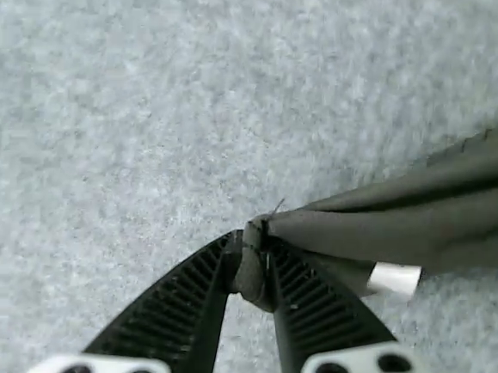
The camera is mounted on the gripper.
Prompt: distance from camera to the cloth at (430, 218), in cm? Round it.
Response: It's about 14 centimeters away.

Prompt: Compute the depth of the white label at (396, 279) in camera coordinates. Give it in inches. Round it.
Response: It's roughly 6 inches from the lens.

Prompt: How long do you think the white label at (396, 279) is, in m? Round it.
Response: Around 0.02 meters, longest side.

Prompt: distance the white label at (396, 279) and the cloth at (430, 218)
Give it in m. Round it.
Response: Around 0.03 meters, point to point.

